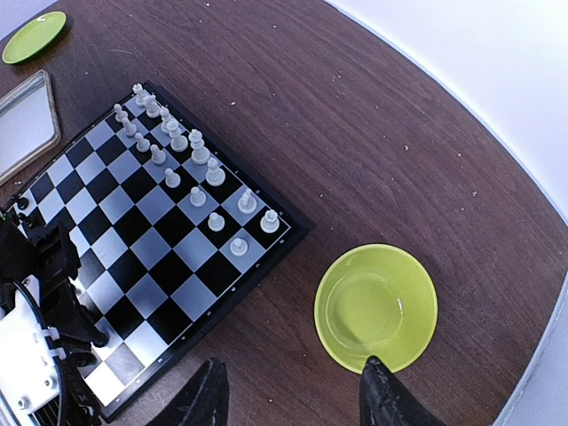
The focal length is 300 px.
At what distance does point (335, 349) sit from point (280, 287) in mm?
83

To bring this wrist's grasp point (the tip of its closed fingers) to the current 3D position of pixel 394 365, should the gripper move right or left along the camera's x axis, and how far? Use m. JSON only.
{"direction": "right", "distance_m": 0.089}

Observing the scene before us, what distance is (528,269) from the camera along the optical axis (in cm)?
32.0

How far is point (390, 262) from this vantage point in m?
0.263

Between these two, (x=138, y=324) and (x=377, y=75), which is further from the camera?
(x=377, y=75)

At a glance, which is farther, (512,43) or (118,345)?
(512,43)

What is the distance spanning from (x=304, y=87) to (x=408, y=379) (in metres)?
0.370

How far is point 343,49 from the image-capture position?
0.417 meters

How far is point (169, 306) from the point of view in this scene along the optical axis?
0.250 m

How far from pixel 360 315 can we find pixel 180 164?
0.236m

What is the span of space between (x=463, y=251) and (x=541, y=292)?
0.162 metres

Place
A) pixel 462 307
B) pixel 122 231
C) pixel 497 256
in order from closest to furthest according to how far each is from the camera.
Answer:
pixel 122 231 < pixel 462 307 < pixel 497 256

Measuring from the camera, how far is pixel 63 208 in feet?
0.877

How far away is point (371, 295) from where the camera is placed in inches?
10.94

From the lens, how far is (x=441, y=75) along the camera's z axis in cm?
42.5

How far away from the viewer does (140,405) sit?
0.740ft

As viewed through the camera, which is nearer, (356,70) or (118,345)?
(118,345)

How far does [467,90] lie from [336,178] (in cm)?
29.9

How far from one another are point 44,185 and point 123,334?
200mm

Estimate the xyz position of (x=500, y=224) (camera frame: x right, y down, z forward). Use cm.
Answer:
(28.7, 1.9, 33.8)

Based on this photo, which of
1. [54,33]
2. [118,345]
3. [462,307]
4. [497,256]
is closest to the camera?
[118,345]

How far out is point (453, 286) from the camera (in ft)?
0.991

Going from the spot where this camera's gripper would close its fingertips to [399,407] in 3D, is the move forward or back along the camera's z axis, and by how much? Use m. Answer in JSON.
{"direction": "back", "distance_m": 0.033}

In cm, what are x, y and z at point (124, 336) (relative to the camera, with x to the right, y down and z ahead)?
(-15.1, 11.6, 23.4)

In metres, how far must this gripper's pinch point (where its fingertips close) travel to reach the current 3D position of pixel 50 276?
0.156

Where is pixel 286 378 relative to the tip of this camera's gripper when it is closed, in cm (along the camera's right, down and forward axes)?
(-0.4, 10.2, 16.1)

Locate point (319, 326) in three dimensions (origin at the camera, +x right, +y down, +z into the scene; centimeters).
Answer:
(2.5, 9.1, 22.7)
